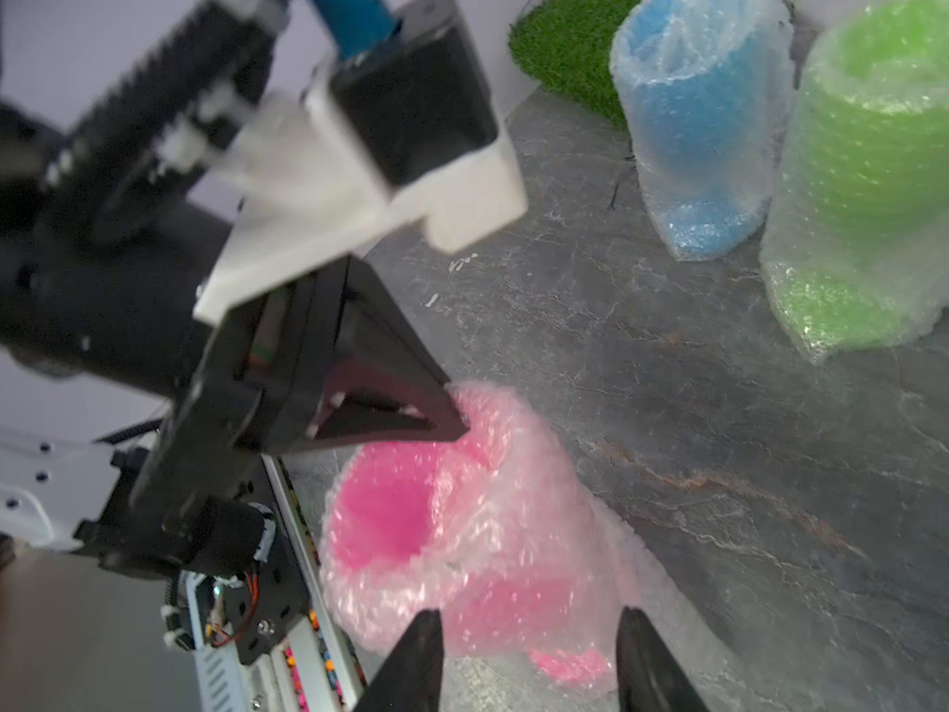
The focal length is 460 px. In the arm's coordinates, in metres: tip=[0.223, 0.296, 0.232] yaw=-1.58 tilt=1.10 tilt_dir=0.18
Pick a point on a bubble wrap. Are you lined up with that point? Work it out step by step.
Bubble wrap: at (704, 39)
Going straight down, the gripper lands at: (660, 694)
Gap right in the picture ≈ 0.095 m
Gap up in the picture ≈ 0.299 m
Picture right, in the arm's axes = (cos(yaw), sin(yaw)) = (cos(-1.58), sin(-1.58)) = (-0.009, -1.000)
Picture up, in the arm's axes = (-sin(yaw), cos(yaw)) = (1.000, -0.009)
Move = gap right × picture right + gap up × picture up = 0.095 × (-0.009, -1.000) + 0.299 × (1.000, -0.009) = (0.298, -0.098) m
Goal = tip + move = (0.223, 0.296) + (0.298, -0.098) = (0.521, 0.198) m
Length of the move = √(0.298² + (-0.098)²) = 0.314 m
Lined up (within 0.02 m)? 0.314 ≥ 0.02, so no
